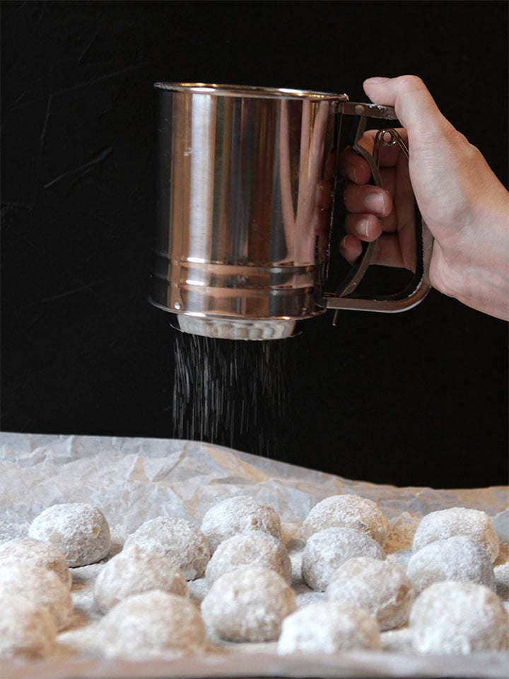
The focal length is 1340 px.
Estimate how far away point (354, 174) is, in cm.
69.3
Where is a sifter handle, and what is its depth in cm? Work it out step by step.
Pixel: (368, 248)
Endpoints: (375, 104), (385, 312)
Apparent size = √((385 - 375)² + (312 - 104)²) = 208 px
Physical size ≈ 10.7 cm
Distance from the camera = focal length × physical size / apparent size = 1340 × 10.7 / 208 = 68.9 cm
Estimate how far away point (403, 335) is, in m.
0.85
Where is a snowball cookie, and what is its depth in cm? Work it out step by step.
Pixel: (152, 626)
Endpoints: (101, 630), (203, 623)
Apparent size = √((203 - 101)² + (630 - 623)²) = 102 px
Physical size ≈ 4.2 cm
Distance from the camera = focal length × physical size / apparent size = 1340 × 4.2 / 102 = 55.2 cm
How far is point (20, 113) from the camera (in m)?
0.79
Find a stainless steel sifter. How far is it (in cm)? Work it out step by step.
Pixel: (261, 210)
Endpoints: (231, 87), (290, 333)
Apparent size = √((290 - 231)² + (333 - 87)²) = 253 px
Physical size ≈ 11.7 cm
Distance from the camera = focal length × physical size / apparent size = 1340 × 11.7 / 253 = 62.0 cm
